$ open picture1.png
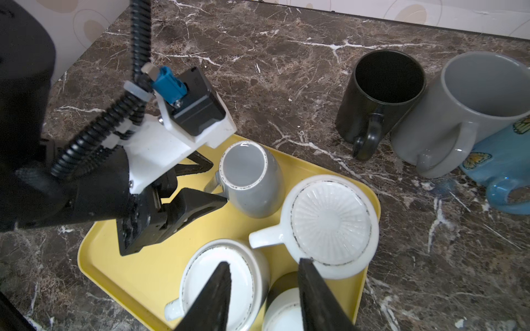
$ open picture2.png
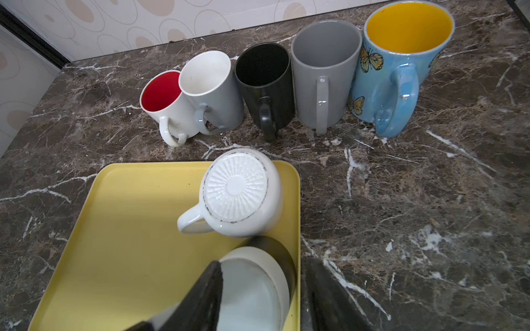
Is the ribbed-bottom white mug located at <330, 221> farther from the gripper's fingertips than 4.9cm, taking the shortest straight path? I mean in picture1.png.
yes
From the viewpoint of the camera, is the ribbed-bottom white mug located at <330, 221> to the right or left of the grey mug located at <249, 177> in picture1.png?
right
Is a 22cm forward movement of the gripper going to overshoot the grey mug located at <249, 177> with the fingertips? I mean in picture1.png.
yes
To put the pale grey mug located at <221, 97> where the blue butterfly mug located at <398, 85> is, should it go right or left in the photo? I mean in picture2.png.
right
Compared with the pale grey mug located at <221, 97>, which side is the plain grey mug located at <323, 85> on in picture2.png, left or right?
right
